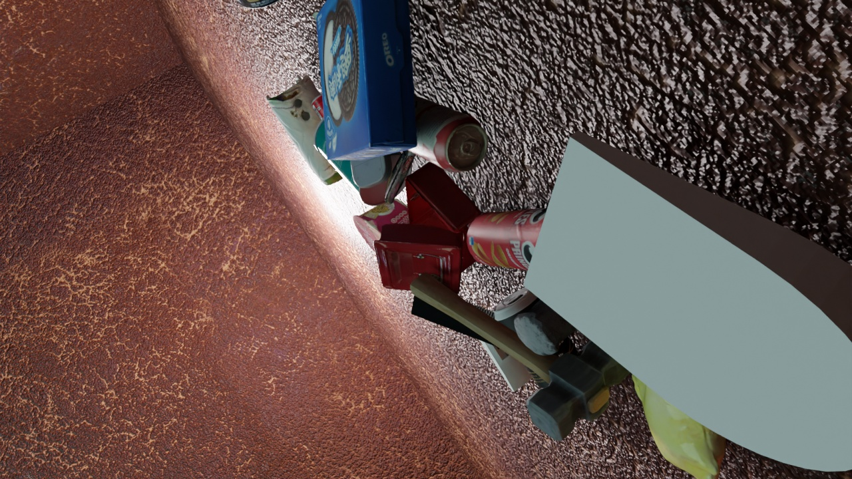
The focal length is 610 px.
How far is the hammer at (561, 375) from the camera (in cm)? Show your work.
Edge pixels: (422, 274), (592, 419)
Real size across the view ≈ 27.6 cm
Apparent size = √((592 − 422)² + (419 − 274)²) = 223 px
Depth = focal length × real size ÷ apparent size = 610 × 27.6 ÷ 223 = 75.5 cm
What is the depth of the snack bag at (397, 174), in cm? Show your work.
Edge pixels: (409, 151), (386, 203)
Real size across the view ≈ 8.1 cm
Apparent size = √((409 − 386)² + (203 − 151)²) = 57 px
Depth = focal length × real size ÷ apparent size = 610 × 8.1 ÷ 57 = 86.7 cm
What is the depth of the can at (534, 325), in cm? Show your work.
Edge pixels: (507, 296), (574, 352)
Real size across the view ≈ 11.8 cm
Apparent size = √((574 − 507)² + (352 − 296)²) = 87 px
Depth = focal length × real size ÷ apparent size = 610 × 11.8 ÷ 87 = 82.7 cm
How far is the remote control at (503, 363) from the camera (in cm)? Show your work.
Edge pixels: (481, 343), (526, 383)
Real size across the view ≈ 10.3 cm
Apparent size = √((526 − 481)² + (383 − 343)²) = 60 px
Depth = focal length × real size ÷ apparent size = 610 × 10.3 ÷ 60 = 104.7 cm
